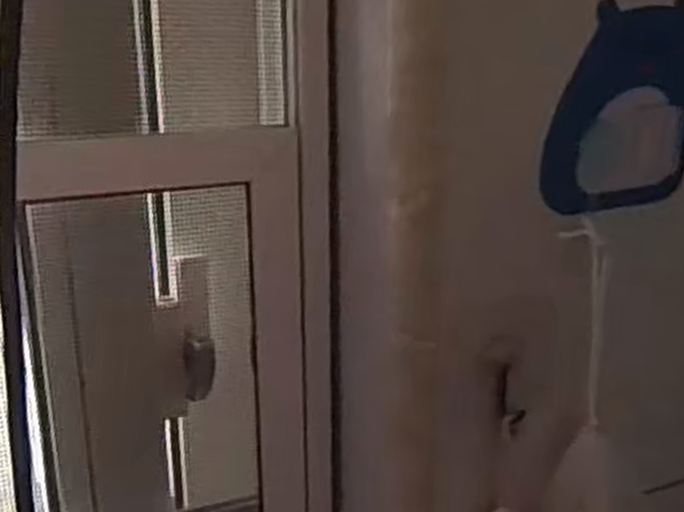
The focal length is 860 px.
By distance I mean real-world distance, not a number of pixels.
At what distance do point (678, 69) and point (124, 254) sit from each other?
0.283 m

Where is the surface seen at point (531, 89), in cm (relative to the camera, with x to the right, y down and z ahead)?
(8.3, -7.3, 37.7)

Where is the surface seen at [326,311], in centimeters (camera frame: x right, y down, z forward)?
(-0.8, 2.9, 44.3)

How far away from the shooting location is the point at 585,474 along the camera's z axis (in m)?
0.421

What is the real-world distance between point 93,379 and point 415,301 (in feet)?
0.574

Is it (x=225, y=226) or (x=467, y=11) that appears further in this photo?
(x=225, y=226)

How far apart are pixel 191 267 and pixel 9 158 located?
0.268 m

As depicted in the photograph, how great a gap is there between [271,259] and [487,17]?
153 millimetres

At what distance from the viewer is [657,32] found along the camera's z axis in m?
0.398

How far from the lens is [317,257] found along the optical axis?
434 millimetres

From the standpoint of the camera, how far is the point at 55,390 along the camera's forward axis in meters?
0.435

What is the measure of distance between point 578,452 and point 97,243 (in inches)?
10.17

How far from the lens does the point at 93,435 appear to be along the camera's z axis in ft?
1.471

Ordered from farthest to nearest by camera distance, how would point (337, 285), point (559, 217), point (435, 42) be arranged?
point (337, 285) > point (559, 217) > point (435, 42)

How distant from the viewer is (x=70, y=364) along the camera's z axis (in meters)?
0.434

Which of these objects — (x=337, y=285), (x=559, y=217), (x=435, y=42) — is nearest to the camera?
(x=435, y=42)

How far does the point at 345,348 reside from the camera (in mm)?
445

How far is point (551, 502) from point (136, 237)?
245mm

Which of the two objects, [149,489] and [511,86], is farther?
[149,489]

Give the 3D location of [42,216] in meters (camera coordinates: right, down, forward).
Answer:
(-0.140, -0.018, 0.409)

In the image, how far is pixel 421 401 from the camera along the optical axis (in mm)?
395

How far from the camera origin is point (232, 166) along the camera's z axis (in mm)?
410
